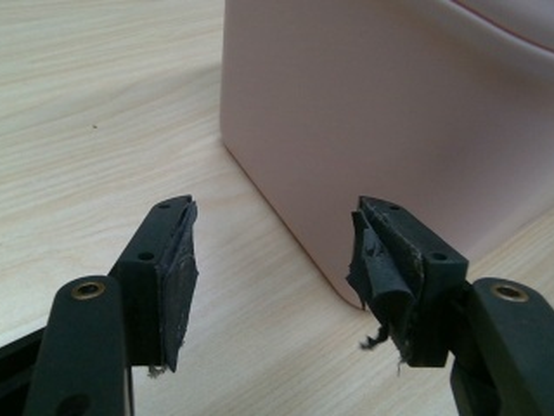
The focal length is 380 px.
Input: What's the front-to-back distance from the surface at (220,370) to the surface at (153,200), relative to the camera (inches)? Round it. Just the number.
Output: 2
Input: Estimate depth: the surface at (274,257). Report lengths in inches. Round it. Just the number.
Output: 7
Input: I need to know if the surface at (217,184) is closer than 11in to the camera. Reply YES or NO.
Output: YES.
Input: Camera-to-surface at (397,219) range (inches)? Round it. Just the number.
Output: 4
Input: What's the difference between how far the surface at (309,143) is and how far the surface at (444,188) is from the camera (inches)? Round it. Just the number.
Output: 2
